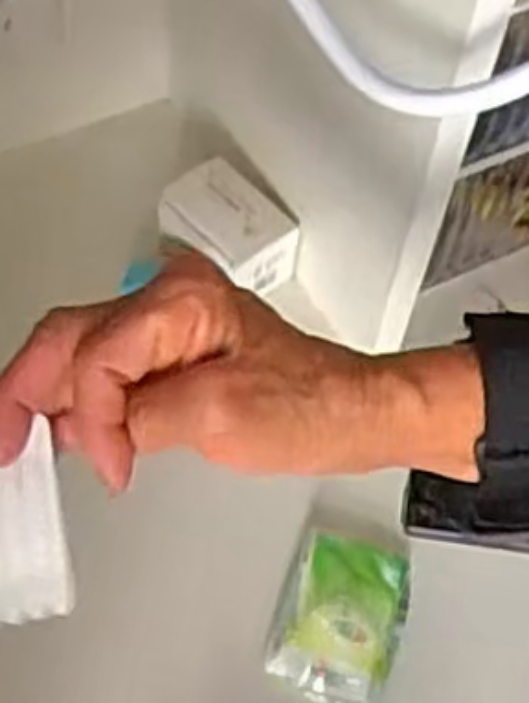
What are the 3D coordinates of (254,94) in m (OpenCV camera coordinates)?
(-0.005, -0.129, 0.603)

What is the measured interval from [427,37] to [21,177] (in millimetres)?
292

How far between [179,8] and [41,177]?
4.98 inches

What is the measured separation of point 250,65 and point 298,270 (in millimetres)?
114

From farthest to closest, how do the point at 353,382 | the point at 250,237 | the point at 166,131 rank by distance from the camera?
the point at 166,131
the point at 250,237
the point at 353,382

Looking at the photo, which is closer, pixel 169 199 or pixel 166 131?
pixel 169 199

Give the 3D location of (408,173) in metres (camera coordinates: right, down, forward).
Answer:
(0.063, -0.077, 0.521)

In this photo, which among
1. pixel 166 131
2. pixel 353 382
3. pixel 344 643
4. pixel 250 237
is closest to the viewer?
pixel 353 382

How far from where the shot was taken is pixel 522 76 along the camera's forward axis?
16.09 inches

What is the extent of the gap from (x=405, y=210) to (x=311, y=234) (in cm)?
8.6

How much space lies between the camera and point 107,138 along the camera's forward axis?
2.272ft

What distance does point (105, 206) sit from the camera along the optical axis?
0.695 metres

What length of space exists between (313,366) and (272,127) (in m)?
0.253

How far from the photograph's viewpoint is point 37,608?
385 mm

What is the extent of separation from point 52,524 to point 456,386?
0.142 m

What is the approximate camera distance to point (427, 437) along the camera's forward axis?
39.3 centimetres

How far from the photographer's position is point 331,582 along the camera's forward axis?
0.537 meters

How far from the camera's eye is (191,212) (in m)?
0.627

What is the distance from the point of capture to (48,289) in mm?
700

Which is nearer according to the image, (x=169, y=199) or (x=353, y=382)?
(x=353, y=382)

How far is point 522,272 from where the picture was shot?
67.4 cm

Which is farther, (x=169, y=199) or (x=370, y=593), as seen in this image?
(x=169, y=199)

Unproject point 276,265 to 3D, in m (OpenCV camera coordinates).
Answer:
(0.006, -0.045, 0.629)
